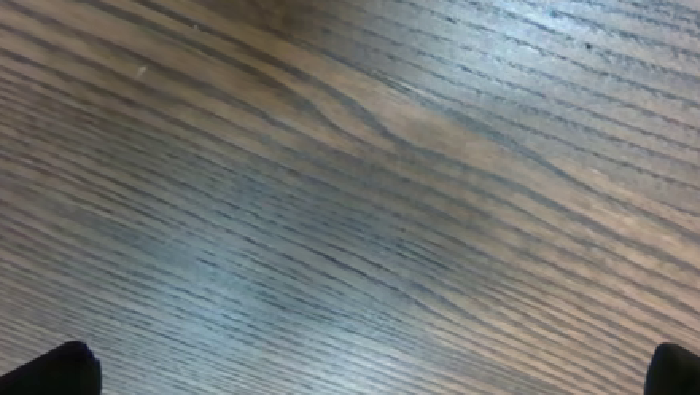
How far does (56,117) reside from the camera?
14.9 cm

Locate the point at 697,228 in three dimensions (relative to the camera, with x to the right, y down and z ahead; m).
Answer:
(0.108, 0.010, 0.155)

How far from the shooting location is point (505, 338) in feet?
0.56

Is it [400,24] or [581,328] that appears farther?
[581,328]

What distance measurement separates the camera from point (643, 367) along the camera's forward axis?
0.284 feet

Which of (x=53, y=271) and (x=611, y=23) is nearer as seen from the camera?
(x=611, y=23)

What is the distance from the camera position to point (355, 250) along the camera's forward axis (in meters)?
0.16

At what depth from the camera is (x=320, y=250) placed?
0.16 meters

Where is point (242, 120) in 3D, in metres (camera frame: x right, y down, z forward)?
(-0.030, -0.022, 0.148)

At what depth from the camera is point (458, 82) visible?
5.58 inches

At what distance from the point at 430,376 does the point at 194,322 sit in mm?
82

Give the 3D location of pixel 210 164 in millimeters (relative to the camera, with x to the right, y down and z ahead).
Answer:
(-41, -10, 153)

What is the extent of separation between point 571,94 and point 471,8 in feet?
0.12

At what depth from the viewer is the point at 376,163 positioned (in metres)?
0.15

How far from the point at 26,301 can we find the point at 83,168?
2.11 inches

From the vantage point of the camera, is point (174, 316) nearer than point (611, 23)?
No

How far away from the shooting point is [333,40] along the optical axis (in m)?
0.14

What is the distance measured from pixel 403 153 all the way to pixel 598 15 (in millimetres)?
64

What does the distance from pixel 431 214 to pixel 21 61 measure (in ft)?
0.41

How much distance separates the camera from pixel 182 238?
0.16m

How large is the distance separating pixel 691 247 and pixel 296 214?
4.86 inches
